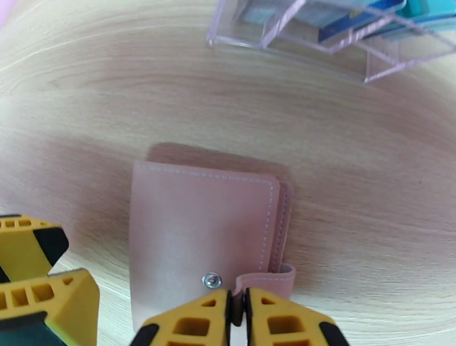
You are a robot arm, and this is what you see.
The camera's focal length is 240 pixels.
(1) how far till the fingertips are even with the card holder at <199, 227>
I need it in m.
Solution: 0.028 meters more.
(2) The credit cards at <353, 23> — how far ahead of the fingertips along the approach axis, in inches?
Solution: 1.4 inches in the pointing direction.
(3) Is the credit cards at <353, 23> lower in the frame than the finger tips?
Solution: No.
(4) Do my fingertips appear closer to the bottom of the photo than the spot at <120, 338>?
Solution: No.
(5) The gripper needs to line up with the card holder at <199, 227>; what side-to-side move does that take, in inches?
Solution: From here, 0.7 inches to the left.
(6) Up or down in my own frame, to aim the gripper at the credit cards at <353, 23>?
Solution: It's up.
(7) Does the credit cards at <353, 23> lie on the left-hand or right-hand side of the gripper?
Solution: The answer is right.
